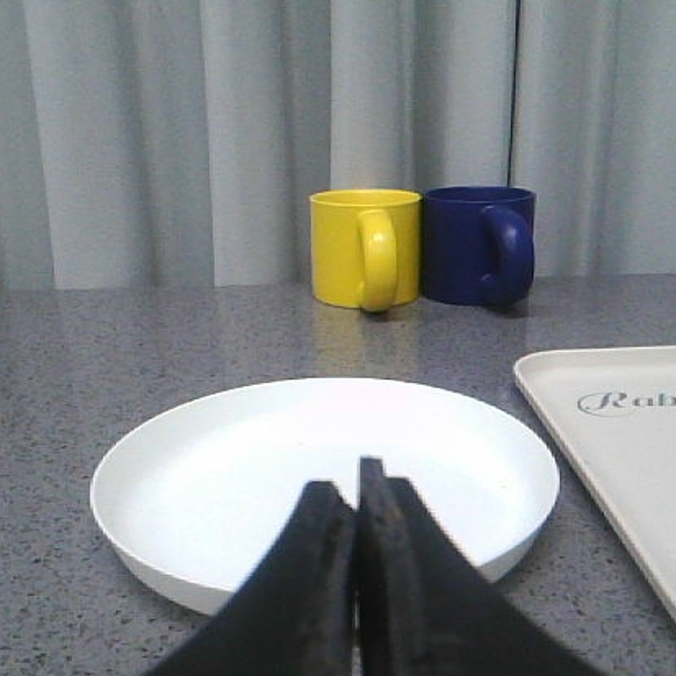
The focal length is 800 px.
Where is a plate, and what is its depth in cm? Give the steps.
Position in the image: (193, 496)
Opposite edges: (95, 514), (554, 461)
Size in the image = √((554 − 95)² + (514 − 461)²) = 462 px
Physical size ≈ 17.9 cm
Distance = focal length × physical size / size in the image = 800 × 17.9 / 462 = 31.0 cm
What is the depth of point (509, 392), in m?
0.451
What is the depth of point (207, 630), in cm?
7.8
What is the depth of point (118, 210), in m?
0.686
